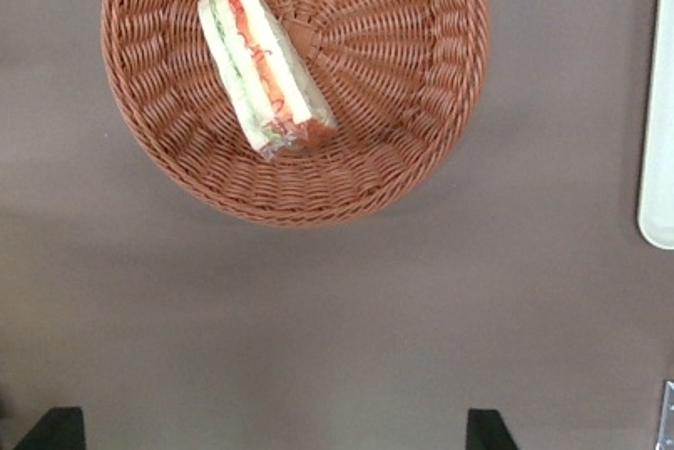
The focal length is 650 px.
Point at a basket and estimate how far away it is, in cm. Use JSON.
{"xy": [392, 4], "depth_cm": 51.7}
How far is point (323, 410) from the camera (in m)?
0.668
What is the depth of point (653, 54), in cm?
53.7
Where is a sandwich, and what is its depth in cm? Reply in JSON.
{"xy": [263, 67], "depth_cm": 45.6}
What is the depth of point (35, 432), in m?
0.133
